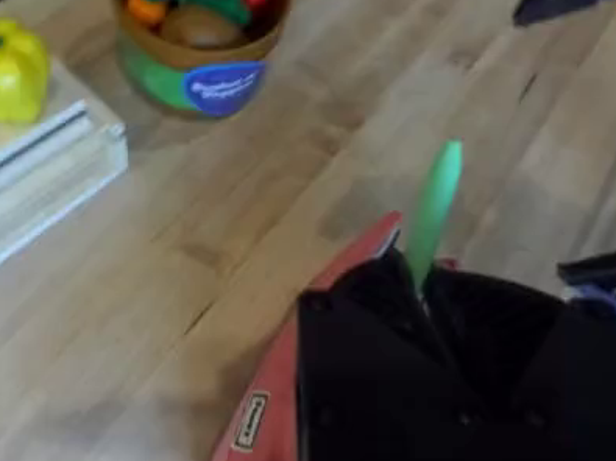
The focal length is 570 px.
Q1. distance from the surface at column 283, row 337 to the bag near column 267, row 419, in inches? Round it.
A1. Straight line: 2 in.

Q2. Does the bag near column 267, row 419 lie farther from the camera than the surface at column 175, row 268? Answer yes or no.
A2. No.

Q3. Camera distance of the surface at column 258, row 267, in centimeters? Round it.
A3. I'd say 43 cm.

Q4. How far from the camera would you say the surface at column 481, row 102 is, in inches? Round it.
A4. I'd estimate 21 in.

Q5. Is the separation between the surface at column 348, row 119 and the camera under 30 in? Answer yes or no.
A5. Yes.

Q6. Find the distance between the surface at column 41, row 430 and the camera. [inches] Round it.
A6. It's about 14 in away.

